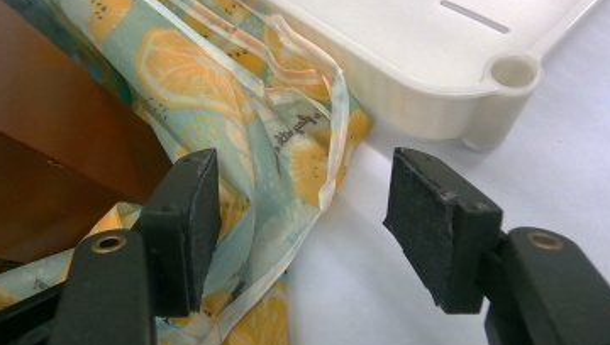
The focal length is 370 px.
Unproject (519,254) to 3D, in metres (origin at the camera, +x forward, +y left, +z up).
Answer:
(0.065, -0.037, -0.014)

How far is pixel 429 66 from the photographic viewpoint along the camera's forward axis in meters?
0.169

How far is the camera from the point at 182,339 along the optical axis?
109 millimetres

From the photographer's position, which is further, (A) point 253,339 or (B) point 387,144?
(B) point 387,144

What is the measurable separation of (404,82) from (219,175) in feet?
0.230

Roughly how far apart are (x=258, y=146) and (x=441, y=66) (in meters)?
0.097

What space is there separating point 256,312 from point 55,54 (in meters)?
0.105

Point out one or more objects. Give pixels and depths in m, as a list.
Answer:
- lemon-print bag (248, 107): 0.130 m
- white tray (468, 73): 0.163 m
- brown packet (19, 132): 0.082 m

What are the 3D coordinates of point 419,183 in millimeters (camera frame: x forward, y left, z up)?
(86, -26, -2)

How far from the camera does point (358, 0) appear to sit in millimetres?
197

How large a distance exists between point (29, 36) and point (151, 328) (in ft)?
0.325

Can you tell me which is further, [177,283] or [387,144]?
[387,144]

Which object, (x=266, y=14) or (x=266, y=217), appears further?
(x=266, y=14)

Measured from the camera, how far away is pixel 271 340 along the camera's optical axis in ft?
0.405

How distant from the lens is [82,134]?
104 mm

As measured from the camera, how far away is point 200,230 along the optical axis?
0.079 meters

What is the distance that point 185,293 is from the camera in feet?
0.237

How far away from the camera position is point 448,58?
0.169 metres
